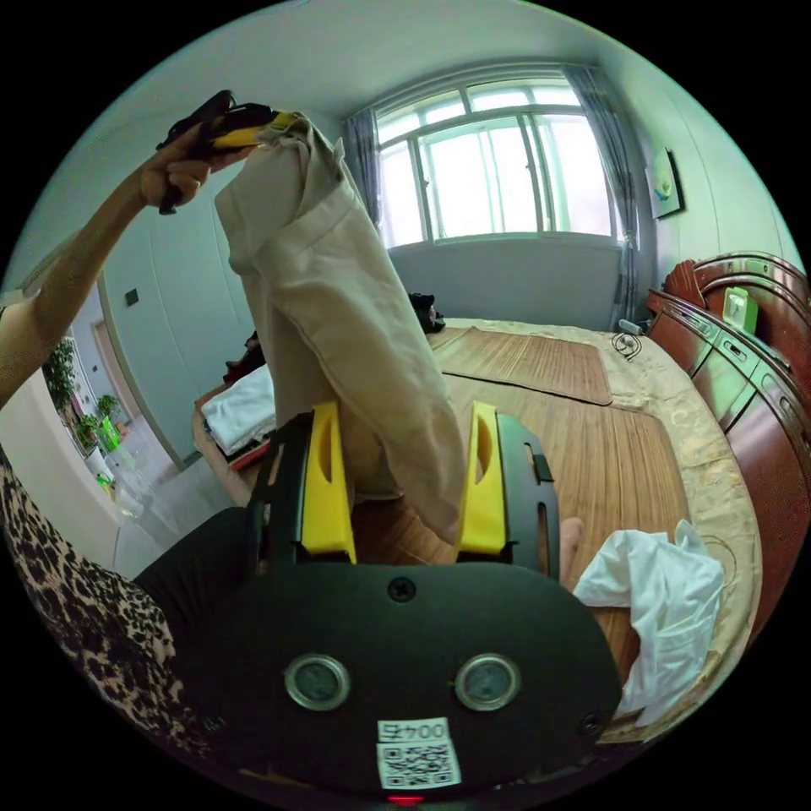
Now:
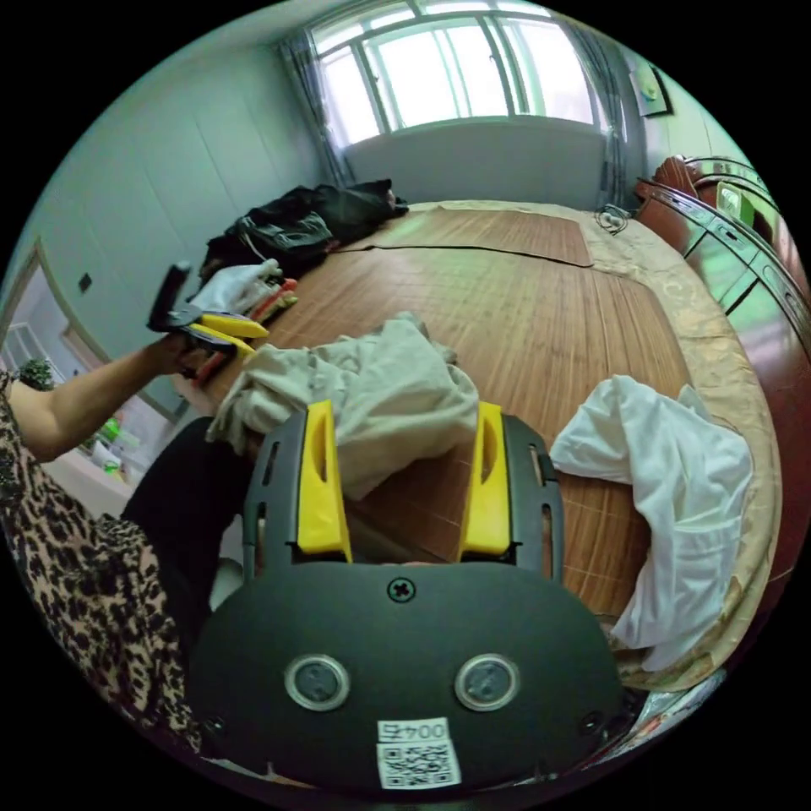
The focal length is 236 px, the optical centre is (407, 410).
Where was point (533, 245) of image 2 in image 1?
[560, 382]
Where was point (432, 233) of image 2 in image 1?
[469, 361]
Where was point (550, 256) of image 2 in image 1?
[575, 395]
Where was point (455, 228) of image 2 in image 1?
[490, 356]
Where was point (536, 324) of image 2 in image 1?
[566, 475]
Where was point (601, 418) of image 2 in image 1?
[613, 562]
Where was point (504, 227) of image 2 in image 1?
[534, 359]
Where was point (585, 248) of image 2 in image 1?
[605, 382]
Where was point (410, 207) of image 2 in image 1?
[447, 322]
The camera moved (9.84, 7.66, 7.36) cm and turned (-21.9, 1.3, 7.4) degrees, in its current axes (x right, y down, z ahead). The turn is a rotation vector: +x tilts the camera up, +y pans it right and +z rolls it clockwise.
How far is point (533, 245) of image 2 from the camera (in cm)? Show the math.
Match in image 1: (560, 382)
Lens distortion: too large to triangulate
Estimated depth: about 55.9 cm
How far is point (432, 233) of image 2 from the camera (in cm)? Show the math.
Match in image 1: (469, 361)
Lens distortion: too large to triangulate
Estimated depth: about 73.0 cm
